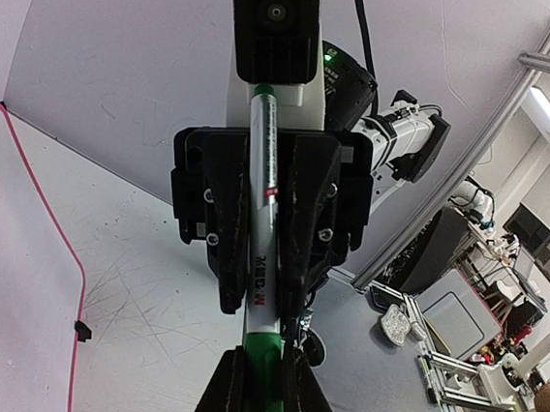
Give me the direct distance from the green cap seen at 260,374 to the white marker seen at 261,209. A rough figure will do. About 0.05 m apart.
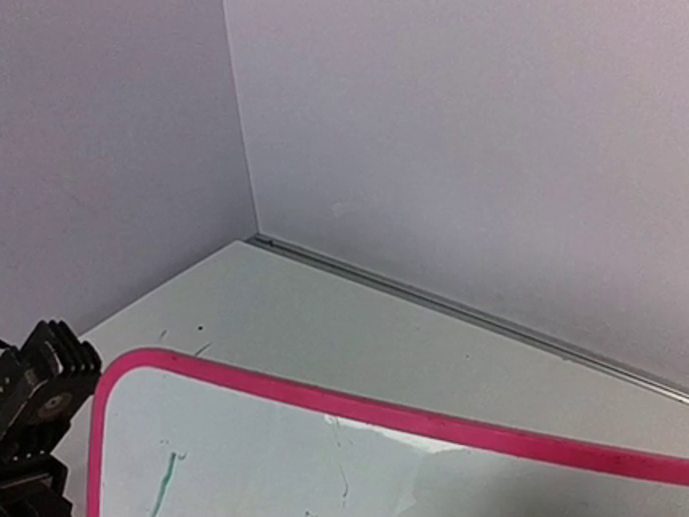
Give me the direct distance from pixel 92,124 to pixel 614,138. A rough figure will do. About 0.54 m apart.
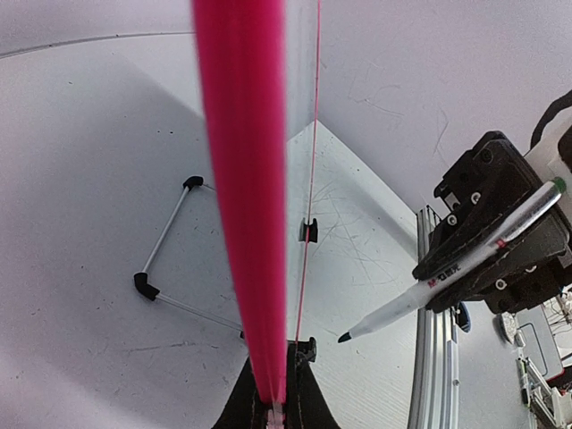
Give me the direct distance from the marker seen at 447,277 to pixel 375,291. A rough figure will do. About 0.33 m apart.
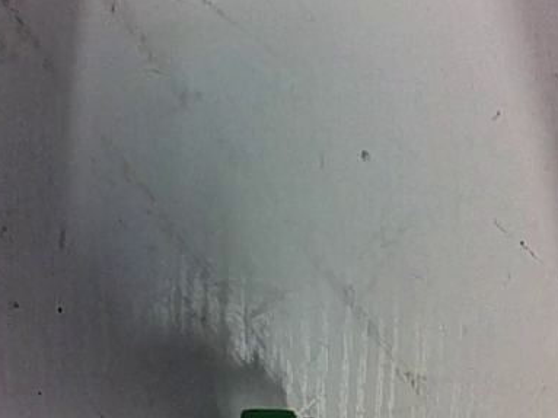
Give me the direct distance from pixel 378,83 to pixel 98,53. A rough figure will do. About 0.06 m apart.
